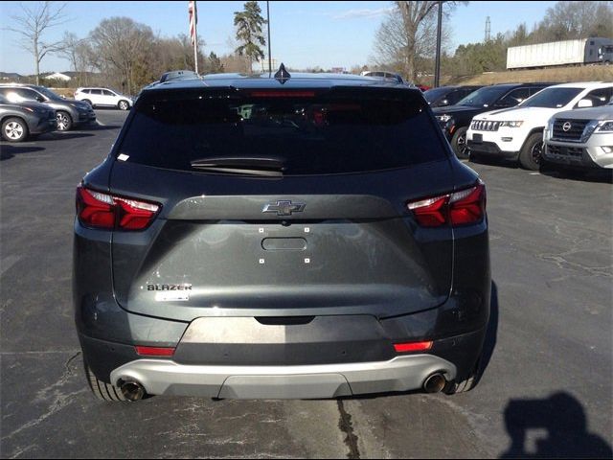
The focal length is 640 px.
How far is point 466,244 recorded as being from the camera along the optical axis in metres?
2.97

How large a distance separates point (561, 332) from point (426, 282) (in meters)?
2.32

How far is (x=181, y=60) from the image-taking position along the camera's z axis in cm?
5703

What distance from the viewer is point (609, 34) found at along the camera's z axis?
7744 cm

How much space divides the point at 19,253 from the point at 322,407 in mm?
4662

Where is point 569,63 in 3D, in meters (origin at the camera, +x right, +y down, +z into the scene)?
(26.65, -16.84, 64.69)

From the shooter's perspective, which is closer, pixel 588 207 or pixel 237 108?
pixel 237 108

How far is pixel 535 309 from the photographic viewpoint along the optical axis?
518 centimetres

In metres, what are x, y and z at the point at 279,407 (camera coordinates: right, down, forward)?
(-0.15, 1.00, 3.60)

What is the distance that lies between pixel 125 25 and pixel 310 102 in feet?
208

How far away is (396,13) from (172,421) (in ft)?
146

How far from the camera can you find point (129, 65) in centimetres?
6003

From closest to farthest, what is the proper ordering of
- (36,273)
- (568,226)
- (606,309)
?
(606,309)
(36,273)
(568,226)

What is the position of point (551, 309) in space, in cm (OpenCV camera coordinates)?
(199, 64, 518)

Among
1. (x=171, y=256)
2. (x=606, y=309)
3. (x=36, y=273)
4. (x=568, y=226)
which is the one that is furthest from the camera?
(x=568, y=226)

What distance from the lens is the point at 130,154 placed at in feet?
9.93

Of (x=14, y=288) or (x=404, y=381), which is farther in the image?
(x=14, y=288)

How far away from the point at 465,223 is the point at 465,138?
1298 cm

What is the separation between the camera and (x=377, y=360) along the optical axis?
2857 mm

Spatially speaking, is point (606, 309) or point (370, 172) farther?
point (606, 309)

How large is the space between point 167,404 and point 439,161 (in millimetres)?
2027

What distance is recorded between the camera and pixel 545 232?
786 cm

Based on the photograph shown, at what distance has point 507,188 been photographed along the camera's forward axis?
1127cm
